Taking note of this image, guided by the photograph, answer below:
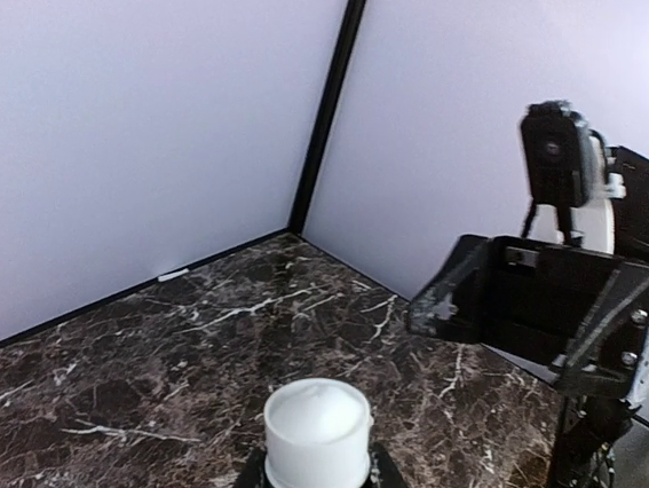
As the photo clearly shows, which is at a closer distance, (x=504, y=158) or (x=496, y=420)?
(x=496, y=420)

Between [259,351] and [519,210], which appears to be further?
[519,210]

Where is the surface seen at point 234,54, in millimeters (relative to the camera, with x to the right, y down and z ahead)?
(-147, -314, 589)

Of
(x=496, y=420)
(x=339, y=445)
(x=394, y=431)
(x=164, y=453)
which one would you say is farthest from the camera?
(x=496, y=420)

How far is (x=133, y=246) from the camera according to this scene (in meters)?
0.600

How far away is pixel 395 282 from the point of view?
0.894m

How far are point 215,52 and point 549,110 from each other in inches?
21.30

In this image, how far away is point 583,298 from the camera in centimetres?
17.5

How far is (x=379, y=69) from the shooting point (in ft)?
2.558

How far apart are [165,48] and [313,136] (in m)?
0.458

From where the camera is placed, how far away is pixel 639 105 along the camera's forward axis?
50.7 centimetres

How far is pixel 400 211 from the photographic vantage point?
843mm

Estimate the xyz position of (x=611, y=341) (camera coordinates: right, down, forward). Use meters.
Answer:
(0.136, 0.045, 0.148)

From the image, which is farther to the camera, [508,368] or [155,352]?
[508,368]

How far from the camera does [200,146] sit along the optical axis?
0.632 metres

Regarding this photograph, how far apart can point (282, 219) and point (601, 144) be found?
828mm

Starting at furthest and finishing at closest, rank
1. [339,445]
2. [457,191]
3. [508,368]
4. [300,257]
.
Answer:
[300,257] > [457,191] > [508,368] > [339,445]

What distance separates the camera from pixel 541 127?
0.172 metres

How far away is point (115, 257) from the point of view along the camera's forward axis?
576mm

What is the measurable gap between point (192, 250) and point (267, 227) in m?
0.224

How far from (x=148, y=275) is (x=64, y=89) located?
0.367 metres

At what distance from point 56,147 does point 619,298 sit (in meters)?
0.567

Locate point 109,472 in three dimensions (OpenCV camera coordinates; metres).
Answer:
(-0.232, 0.248, 0.332)
